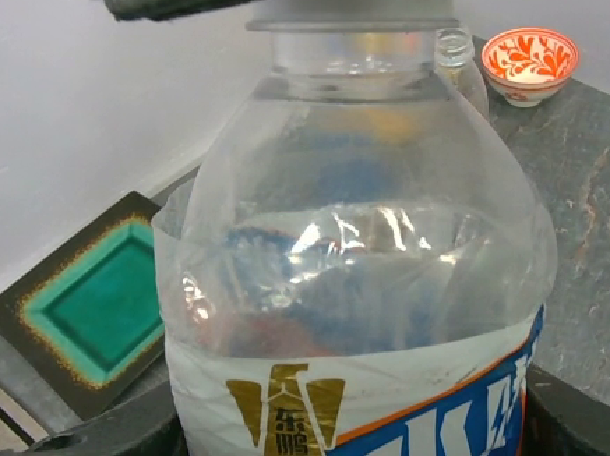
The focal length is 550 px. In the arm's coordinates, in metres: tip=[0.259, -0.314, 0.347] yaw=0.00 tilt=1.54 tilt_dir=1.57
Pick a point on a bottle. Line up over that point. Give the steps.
Bottle: at (355, 254)
Going straight down, the gripper lands at: (368, 339)
Offset right in the picture ≈ 0.008 m (as if seen from straight overhead; perspective puts the point's pixel left of the landing spot)
Offset up in the picture ≈ -0.032 m (as if seen from straight overhead; perspective puts the point's pixel above the landing spot)
Picture right, in the arm's axes = (cos(yaw), sin(yaw)) = (cos(0.00), sin(0.00)) = (1.000, 0.000)
Picture up, in the arm's axes = (-sin(yaw), cos(yaw)) = (0.000, 1.000)
Move = offset right · picture right + offset up · picture up = 0.008 · (1.000, 0.000) + (-0.032) · (0.000, 1.000) = (0.008, -0.032) m
New position = tip + move = (0.259, -0.314) + (0.008, -0.032) = (0.267, -0.346) m
Distance to move = √(0.008² + (-0.032)²) = 0.033 m
Lined up before moving (within 0.02 m)? 0.033 ≥ 0.02, so no
